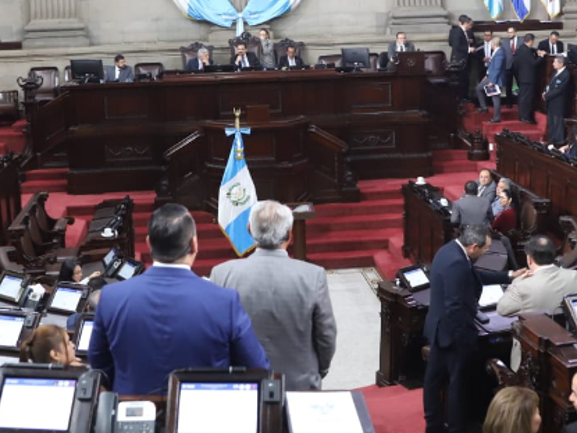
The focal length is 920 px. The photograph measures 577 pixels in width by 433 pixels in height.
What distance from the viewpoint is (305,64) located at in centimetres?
1559

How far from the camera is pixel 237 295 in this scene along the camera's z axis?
133 inches

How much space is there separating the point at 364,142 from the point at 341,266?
245 cm

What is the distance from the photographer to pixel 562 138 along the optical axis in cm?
1273

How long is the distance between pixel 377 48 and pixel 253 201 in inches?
322

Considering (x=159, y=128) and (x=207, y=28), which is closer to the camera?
(x=159, y=128)

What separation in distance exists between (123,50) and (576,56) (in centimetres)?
787

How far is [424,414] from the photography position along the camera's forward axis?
6.18 metres

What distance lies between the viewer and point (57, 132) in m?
13.1

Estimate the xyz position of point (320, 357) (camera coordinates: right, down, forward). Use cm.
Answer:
(13, 59, 393)

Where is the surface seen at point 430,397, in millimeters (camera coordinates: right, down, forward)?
(882, 1119, 5847)

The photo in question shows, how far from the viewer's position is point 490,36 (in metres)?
15.6

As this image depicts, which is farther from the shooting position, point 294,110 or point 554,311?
point 294,110

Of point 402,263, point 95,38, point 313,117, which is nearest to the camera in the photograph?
point 402,263

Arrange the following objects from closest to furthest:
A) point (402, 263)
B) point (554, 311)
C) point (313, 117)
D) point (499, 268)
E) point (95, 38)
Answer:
1. point (554, 311)
2. point (499, 268)
3. point (402, 263)
4. point (313, 117)
5. point (95, 38)

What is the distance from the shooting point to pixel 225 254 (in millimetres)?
11101

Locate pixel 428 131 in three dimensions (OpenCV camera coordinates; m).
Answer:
(2.04, -1.24, 13.34)

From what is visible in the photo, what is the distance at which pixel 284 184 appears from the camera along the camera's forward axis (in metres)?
11.7

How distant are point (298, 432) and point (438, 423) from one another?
3.03 m

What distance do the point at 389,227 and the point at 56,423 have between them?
8802mm

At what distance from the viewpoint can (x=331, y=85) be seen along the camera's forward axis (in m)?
12.9

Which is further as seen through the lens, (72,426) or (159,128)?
(159,128)

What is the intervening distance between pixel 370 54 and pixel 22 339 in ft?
36.4
